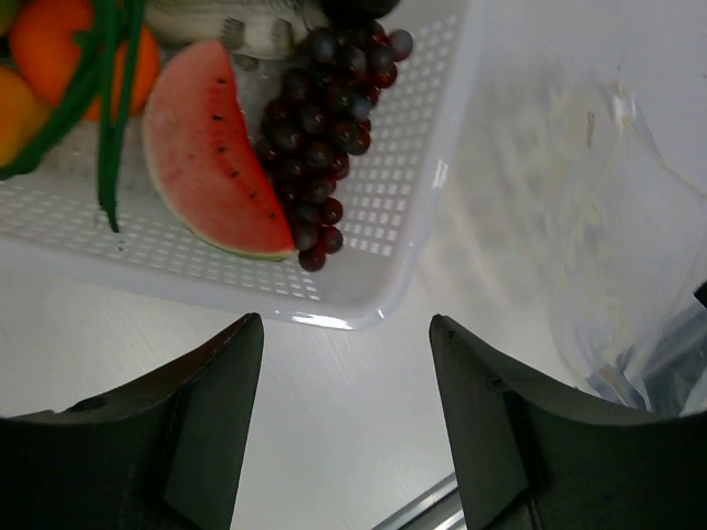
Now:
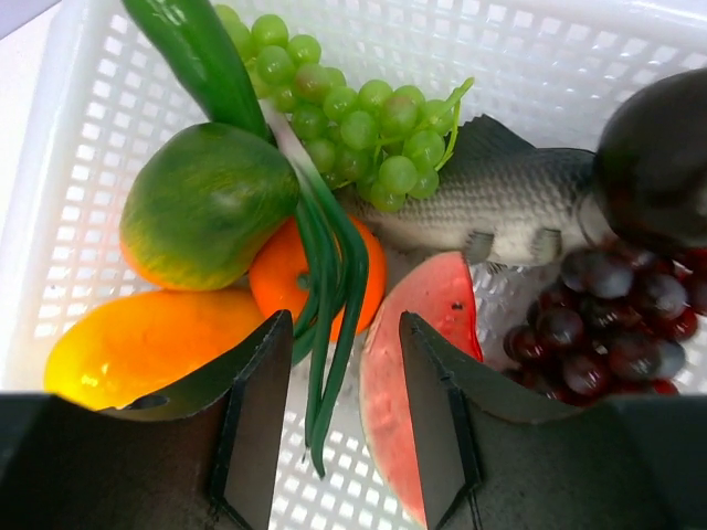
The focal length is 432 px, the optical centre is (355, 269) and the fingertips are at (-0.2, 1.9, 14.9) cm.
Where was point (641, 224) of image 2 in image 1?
out of view
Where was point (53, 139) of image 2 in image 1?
out of view
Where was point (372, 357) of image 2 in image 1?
[153, 121]
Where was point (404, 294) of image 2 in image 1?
[177, 72]
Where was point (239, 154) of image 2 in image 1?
out of view
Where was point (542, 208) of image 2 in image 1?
[277, 4]
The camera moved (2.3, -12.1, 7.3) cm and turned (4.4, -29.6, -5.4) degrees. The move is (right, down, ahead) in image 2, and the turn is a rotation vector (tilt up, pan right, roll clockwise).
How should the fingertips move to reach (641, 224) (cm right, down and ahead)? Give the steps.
In image 1: out of view, so can't triangulate
Depth by eye ≈ 16.0 cm
Right of the camera = (x - centre x) * depth / focal length = (641 - 355) * 16.0 / 432 = 10.6 cm
Down from the camera = (y - centre y) * depth / focal length = (224 - 269) * 16.0 / 432 = -1.7 cm
From the fingertips = (right, down, depth) - fingertips = (10.6, -1.7, 16.0) - (-0.2, 1.9, 14.9) = (10.8, -3.6, 1.1) cm
Between the fingers? no
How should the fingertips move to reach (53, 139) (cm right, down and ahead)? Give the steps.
In image 1: out of view, so can't triangulate
Depth by eye ≈ 19.4 cm
Right of the camera ≈ -13.7 cm
Down from the camera ≈ -5.9 cm
From the fingertips = (right, down, depth) - fingertips = (-13.7, -5.9, 19.4) - (-0.2, 1.9, 14.9) = (-13.5, -7.8, 4.5) cm
Between the fingers? no
